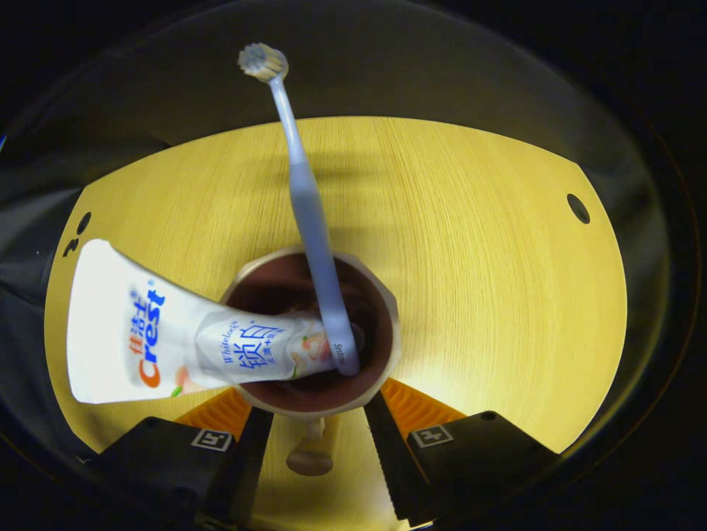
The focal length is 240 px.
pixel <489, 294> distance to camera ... 17.6 centimetres
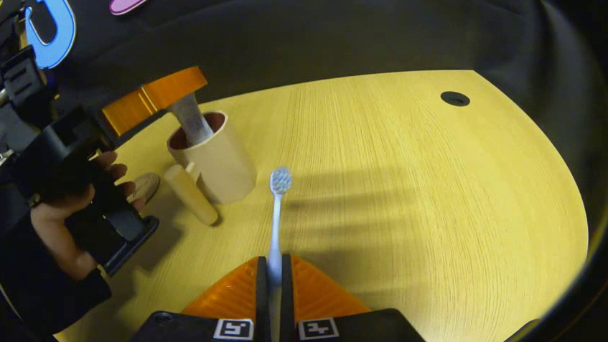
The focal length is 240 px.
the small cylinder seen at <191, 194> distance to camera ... 18.9 centimetres
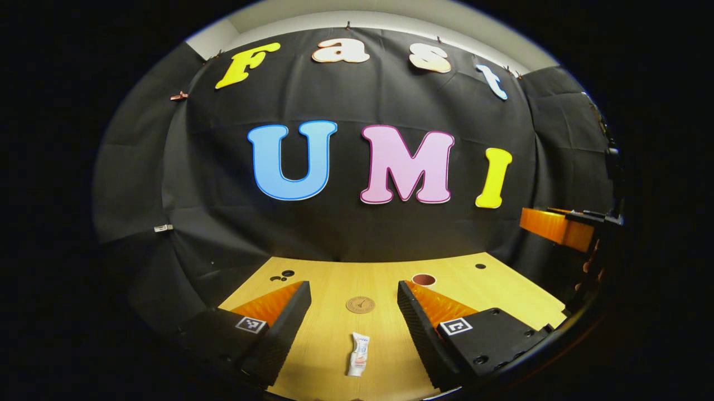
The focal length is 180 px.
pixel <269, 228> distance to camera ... 66.5 centimetres
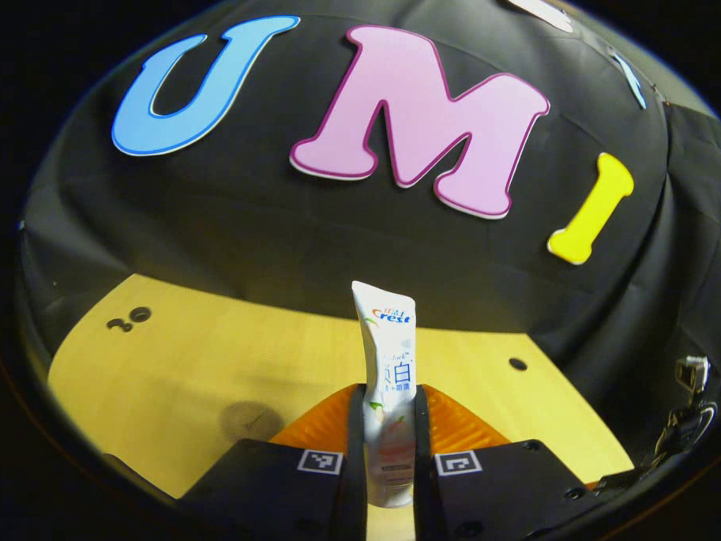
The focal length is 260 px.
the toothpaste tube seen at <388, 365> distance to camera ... 12.4 centimetres
